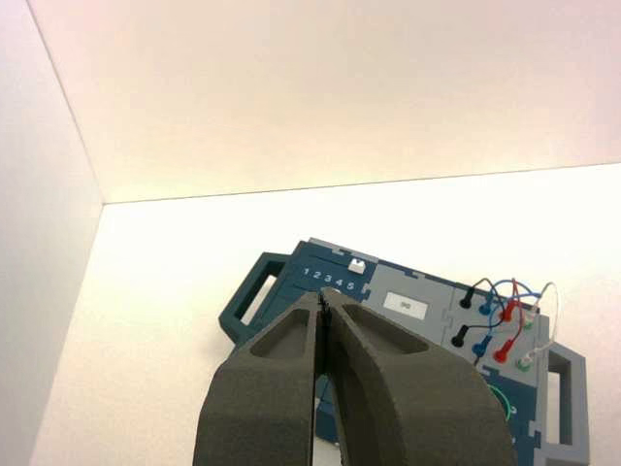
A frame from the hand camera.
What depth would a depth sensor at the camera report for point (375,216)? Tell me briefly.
Depth: 29.2 in.
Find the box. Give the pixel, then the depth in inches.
(424,310), 20.0 in
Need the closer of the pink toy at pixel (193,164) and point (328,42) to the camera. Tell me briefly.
I can't answer that: there isn't a pink toy in the photo.
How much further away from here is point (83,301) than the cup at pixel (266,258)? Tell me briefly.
No cup in view, so I can't say.
